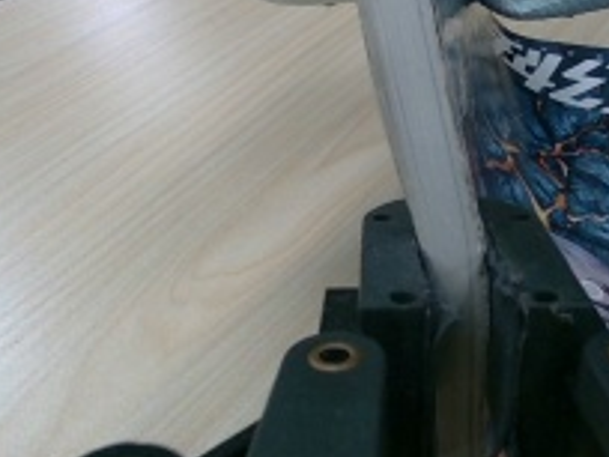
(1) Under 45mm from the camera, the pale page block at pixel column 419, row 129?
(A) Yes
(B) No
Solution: B
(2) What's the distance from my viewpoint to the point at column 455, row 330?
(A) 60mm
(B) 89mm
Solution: B
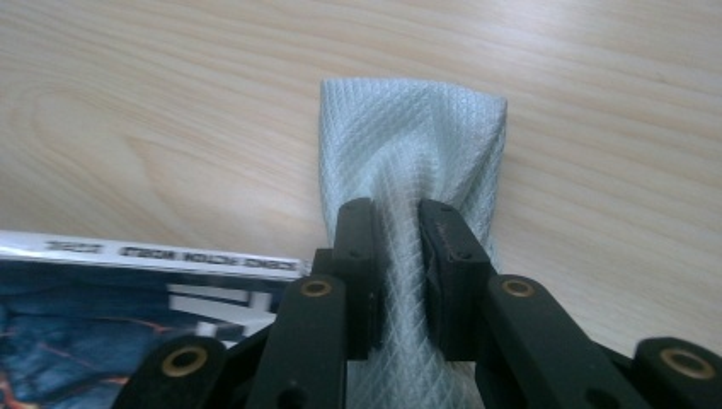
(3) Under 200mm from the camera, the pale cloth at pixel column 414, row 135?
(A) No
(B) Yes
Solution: B
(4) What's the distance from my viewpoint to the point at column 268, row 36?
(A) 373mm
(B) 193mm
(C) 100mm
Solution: B
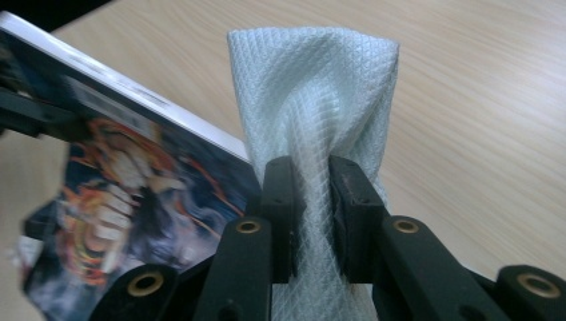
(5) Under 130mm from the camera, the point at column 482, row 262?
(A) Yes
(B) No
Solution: B
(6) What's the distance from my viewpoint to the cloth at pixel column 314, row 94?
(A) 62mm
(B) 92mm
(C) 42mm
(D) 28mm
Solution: B
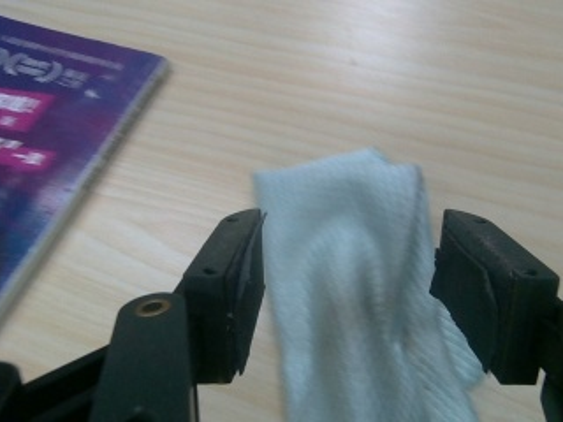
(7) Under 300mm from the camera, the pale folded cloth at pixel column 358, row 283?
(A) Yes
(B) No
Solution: A
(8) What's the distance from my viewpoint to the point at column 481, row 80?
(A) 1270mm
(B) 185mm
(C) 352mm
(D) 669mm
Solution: B
